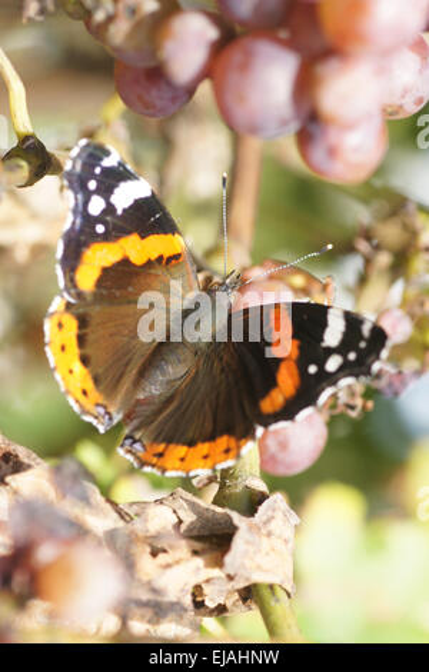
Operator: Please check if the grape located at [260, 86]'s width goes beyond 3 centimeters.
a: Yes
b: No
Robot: b
